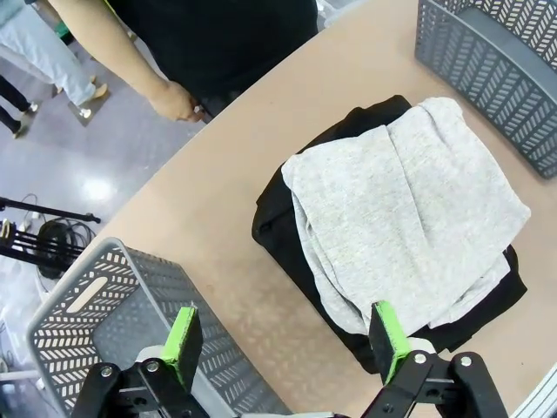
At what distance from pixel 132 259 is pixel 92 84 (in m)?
2.054

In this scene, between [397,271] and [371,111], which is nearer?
[397,271]

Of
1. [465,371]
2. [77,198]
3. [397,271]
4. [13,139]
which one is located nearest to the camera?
[465,371]

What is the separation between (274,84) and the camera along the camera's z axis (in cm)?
43.7

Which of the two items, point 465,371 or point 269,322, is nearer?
point 465,371

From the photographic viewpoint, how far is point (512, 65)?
0.817 ft

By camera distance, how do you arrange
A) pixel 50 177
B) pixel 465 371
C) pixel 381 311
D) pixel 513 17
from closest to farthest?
pixel 465 371 → pixel 381 311 → pixel 513 17 → pixel 50 177

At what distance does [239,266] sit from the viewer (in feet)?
1.260

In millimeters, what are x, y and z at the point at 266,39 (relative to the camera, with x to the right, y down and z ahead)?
(-20, -297, 495)

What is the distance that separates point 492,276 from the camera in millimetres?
240

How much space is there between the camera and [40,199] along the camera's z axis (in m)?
1.690

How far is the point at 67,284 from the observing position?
0.291 metres

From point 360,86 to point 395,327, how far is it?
374 mm

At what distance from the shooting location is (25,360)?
1268 mm

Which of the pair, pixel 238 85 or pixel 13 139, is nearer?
pixel 238 85

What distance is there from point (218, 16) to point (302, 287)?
40.6 cm

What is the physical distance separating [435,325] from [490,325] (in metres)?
0.130

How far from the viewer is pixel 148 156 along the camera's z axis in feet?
5.054

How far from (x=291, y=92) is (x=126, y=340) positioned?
1.402 feet

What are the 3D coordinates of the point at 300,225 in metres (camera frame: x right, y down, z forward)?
(0.019, 0.013, 0.269)

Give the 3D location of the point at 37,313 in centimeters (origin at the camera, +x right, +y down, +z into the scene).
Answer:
(-29.8, 12.8, 29.3)

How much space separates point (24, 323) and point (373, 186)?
7.213 ft

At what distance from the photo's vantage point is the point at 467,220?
23.2 cm
